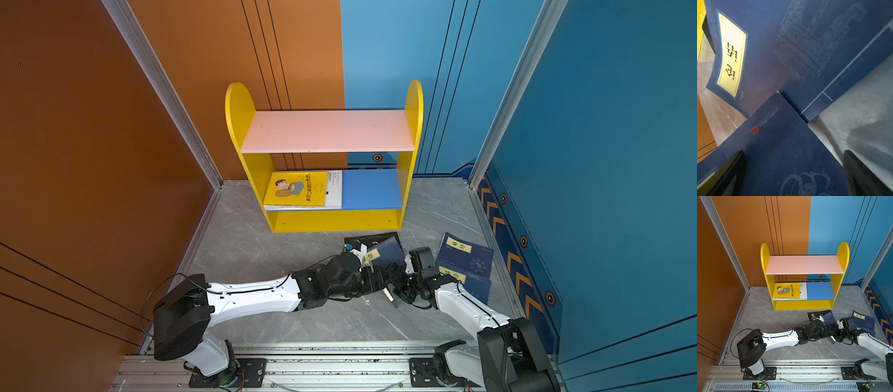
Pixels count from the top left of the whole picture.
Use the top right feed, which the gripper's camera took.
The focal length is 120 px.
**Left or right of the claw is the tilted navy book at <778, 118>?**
Left, I think.

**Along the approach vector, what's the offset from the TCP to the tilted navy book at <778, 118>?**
2.0 centimetres in the pointing direction.

